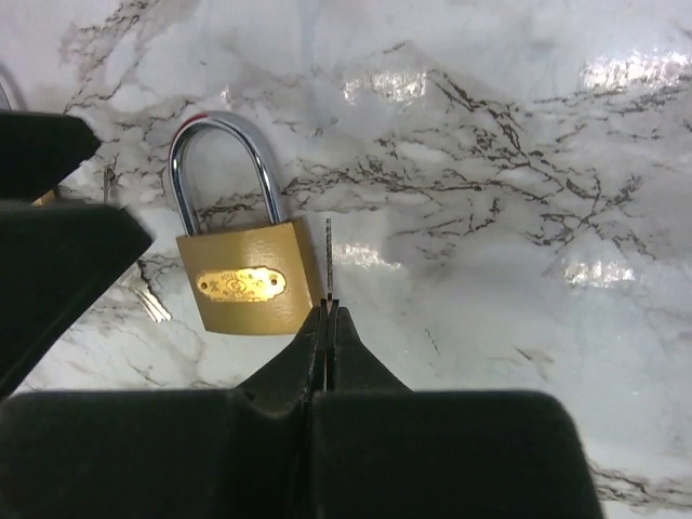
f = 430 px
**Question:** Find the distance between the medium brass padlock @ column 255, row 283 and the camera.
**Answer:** 18.7 centimetres.

